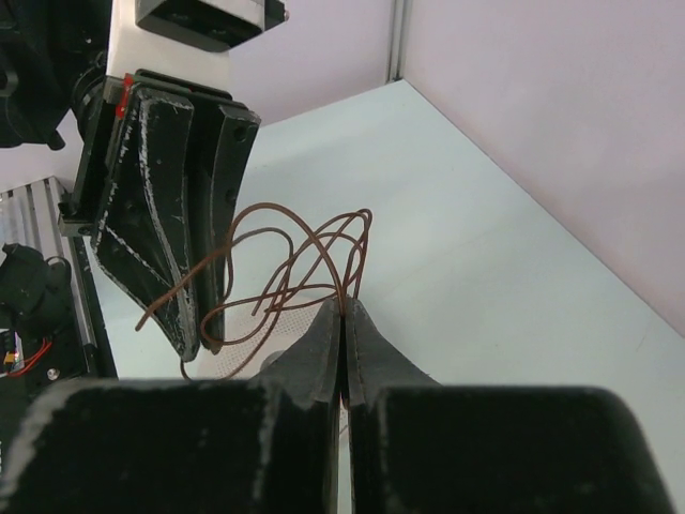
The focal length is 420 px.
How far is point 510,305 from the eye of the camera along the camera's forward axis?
605mm

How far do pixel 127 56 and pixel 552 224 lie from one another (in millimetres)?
668

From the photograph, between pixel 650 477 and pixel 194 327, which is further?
pixel 194 327

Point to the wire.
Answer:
(361, 252)

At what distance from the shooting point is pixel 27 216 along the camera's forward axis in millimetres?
708

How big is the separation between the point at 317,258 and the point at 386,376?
0.573 meters

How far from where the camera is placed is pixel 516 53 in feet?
2.109

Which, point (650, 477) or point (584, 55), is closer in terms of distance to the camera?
point (650, 477)

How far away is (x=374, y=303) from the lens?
60.9 centimetres

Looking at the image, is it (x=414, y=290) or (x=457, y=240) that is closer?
(x=414, y=290)

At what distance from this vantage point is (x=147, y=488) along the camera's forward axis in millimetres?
30

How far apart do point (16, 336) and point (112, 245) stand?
0.516 m

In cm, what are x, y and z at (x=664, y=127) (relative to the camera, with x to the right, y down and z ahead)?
(38.3, -15.9, 50.0)

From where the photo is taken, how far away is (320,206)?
71.5cm

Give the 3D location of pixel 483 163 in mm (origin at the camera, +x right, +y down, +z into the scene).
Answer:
(251, -179, 772)

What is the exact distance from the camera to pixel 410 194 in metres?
0.730

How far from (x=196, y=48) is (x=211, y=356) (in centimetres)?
37.9

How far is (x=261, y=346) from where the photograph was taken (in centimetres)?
50.7
